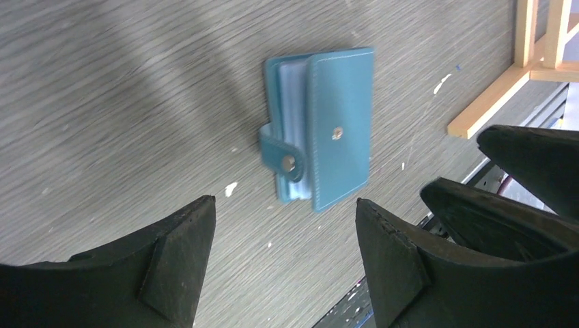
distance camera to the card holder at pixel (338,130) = 194 mm.
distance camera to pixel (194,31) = 156 mm.
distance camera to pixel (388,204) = 305 mm.
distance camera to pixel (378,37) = 227 mm.
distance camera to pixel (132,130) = 154 mm.
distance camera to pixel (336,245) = 280 mm.
